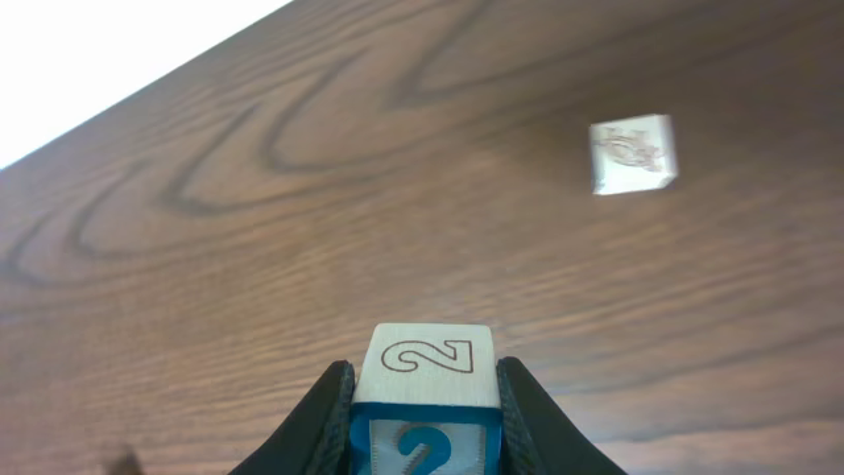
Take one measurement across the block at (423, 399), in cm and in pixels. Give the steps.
True size ≈ 2.7 cm
Opposite edges: (352, 399), (499, 399)
Size in the image = 499 − 352 = 147 px
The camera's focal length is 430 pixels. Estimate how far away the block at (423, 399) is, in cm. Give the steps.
Depth = focal length × true size ÷ size in the image = 430 × 2.7 ÷ 147 = 7.9 cm
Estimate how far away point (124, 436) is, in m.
0.322
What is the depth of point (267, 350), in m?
0.288
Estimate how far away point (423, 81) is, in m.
0.269
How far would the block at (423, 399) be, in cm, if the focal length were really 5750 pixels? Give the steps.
Depth = focal length × true size ÷ size in the image = 5750 × 2.7 ÷ 147 = 105.6 cm
